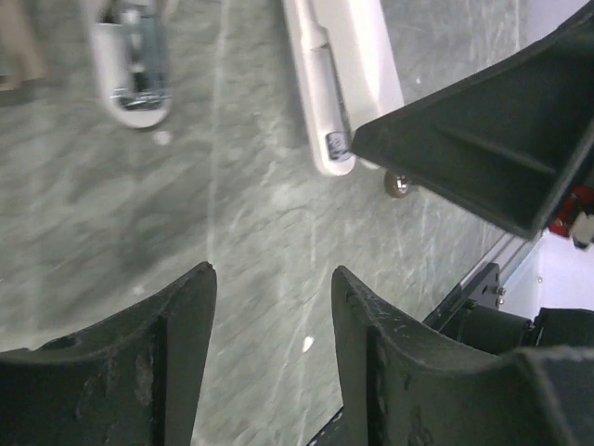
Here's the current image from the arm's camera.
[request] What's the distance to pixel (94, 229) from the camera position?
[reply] Looks like 161 millimeters.
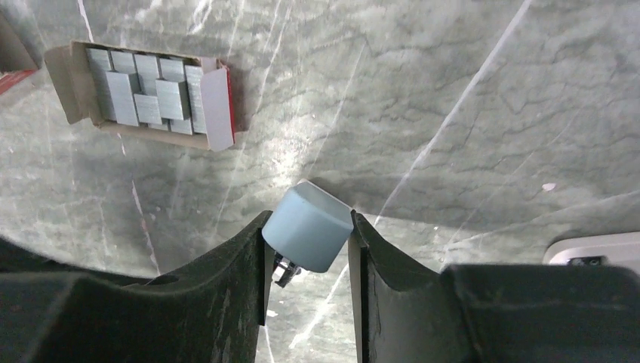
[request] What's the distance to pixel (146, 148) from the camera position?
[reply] Looks like 179 millimeters.
